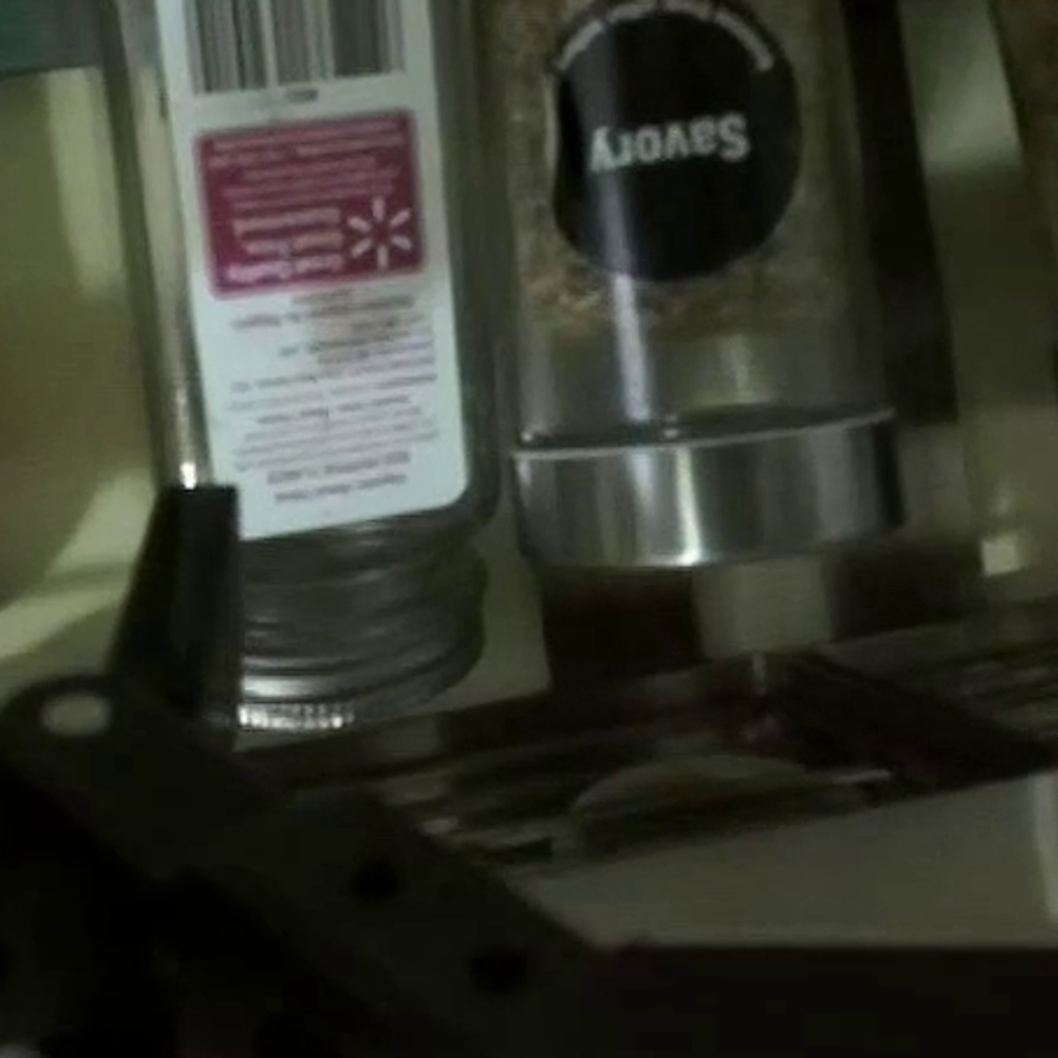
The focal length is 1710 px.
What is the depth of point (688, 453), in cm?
18.0
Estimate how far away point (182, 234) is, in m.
0.187
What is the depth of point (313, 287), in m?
0.191
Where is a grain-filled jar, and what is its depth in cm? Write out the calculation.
Pixel: (702, 450)
Edge pixels: (509, 219), (855, 191)
Size in the image = √((855 - 509)² + (219 - 191)²) = 347 px
Real size ≈ 3.8 cm
Depth = focal length × real size / size in the image = 1710 × 3.8 / 347 = 18.7 cm
